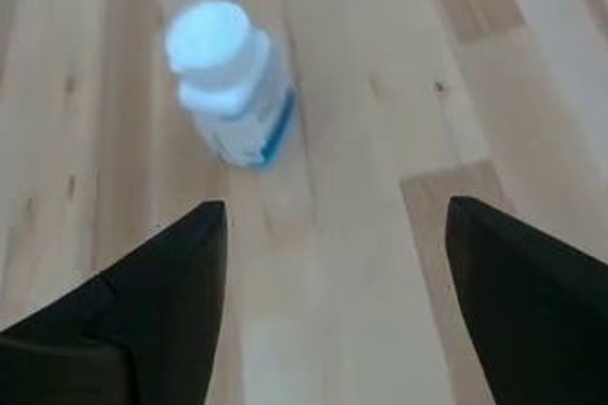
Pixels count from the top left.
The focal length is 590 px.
The true width of the toppled white bottle at <236, 91> is 5.2 cm.
Lengthwise, the toppled white bottle at <236, 91> comes in at around 8.6 cm.
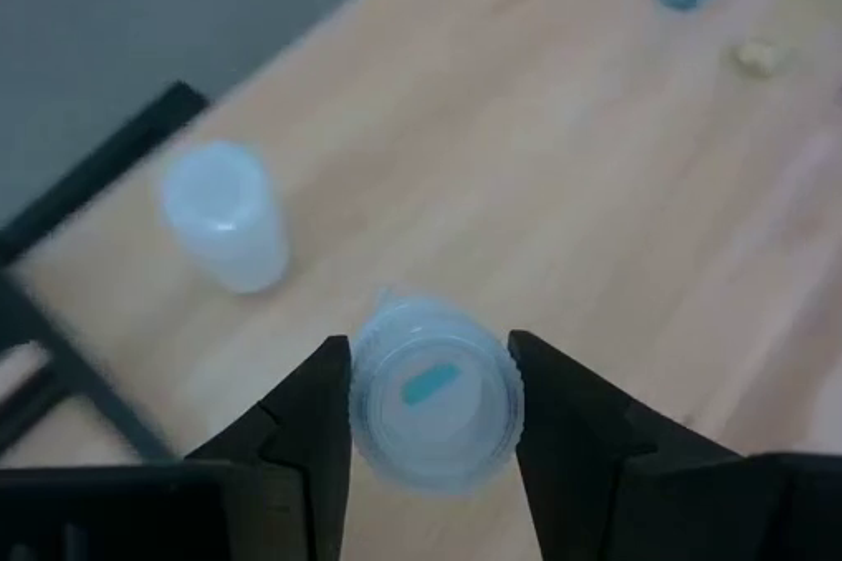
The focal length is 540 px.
The true width of the white bottle at <220, 196> is 3.1 cm.
